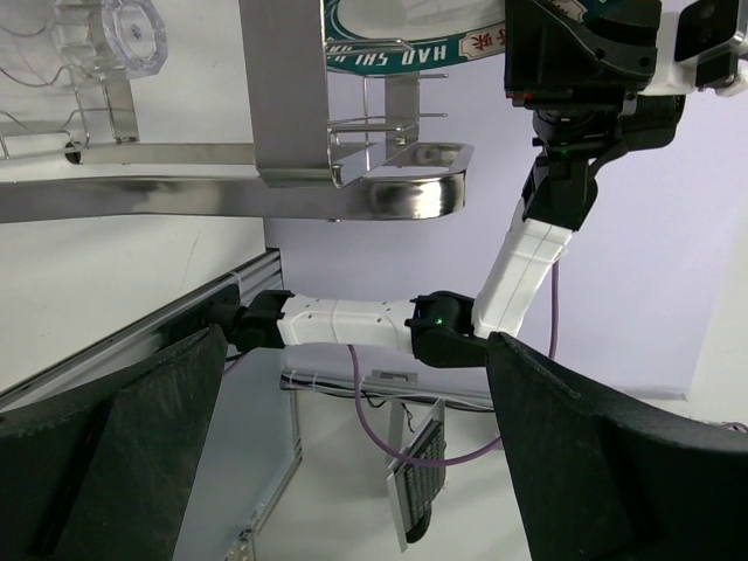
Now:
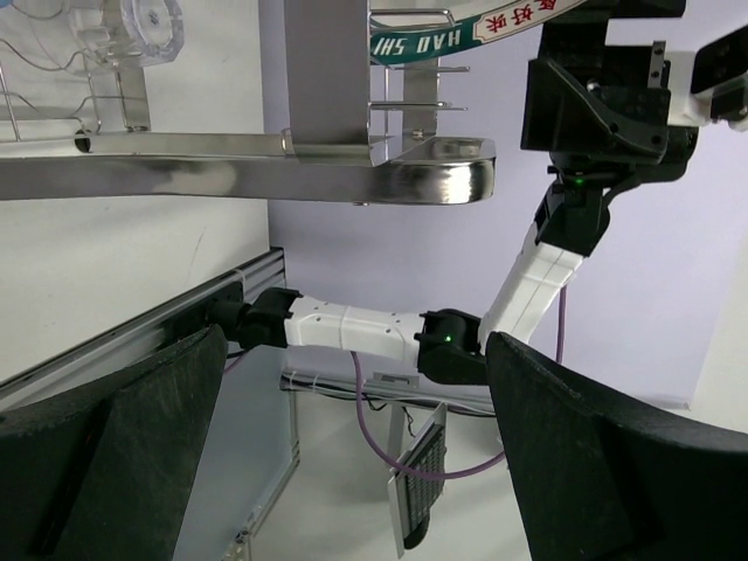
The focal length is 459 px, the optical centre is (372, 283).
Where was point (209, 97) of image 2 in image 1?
[200, 103]
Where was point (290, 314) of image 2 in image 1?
[282, 315]
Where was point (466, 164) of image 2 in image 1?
[437, 179]
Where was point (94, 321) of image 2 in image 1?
[90, 330]
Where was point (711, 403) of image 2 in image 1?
[708, 394]
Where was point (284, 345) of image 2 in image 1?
[281, 345]
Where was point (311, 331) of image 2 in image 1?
[304, 328]
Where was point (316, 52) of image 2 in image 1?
[275, 82]
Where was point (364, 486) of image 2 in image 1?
[366, 482]
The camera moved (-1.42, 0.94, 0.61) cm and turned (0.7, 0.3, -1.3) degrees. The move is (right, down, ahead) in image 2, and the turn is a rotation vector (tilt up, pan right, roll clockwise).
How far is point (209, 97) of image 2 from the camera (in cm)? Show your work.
Same point in image 1: (200, 103)
Lens distortion: small
Without the rotation = (200, 103) rotated by (-0.7, -0.3, 1.3) degrees = (202, 105)
Parallax in y = 105 - 97 = 8 px, too small to triangulate
Estimated depth ≈ 68.3 cm
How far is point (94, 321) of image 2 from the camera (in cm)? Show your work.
Same point in image 1: (90, 330)
Lens distortion: small
Without the rotation = (90, 330) rotated by (-0.7, -0.3, 1.3) degrees = (85, 329)
Parallax in x = 85 - 94 = -9 px, too small to triangulate
Estimated depth ≈ 50.9 cm
